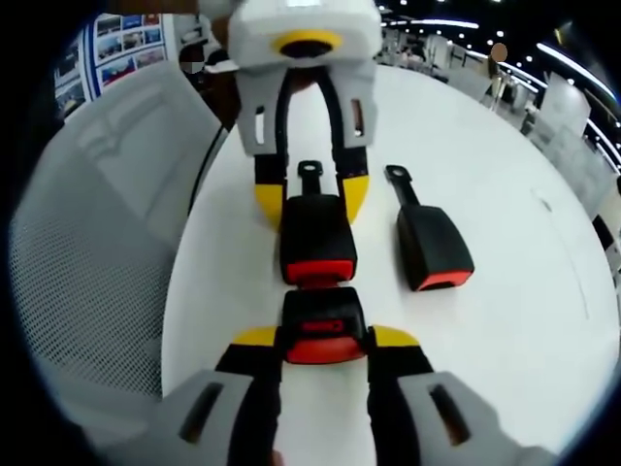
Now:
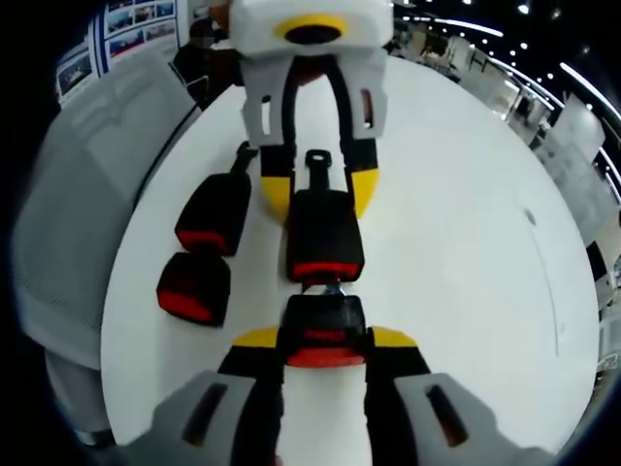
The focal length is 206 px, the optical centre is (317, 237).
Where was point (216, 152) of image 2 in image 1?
hidden
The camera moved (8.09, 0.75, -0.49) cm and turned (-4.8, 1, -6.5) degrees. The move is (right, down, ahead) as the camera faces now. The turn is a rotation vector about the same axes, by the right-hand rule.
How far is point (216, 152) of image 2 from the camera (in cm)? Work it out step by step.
Match in image 1: hidden, so can't triangulate
Depth by eye ≈ 22.4 cm
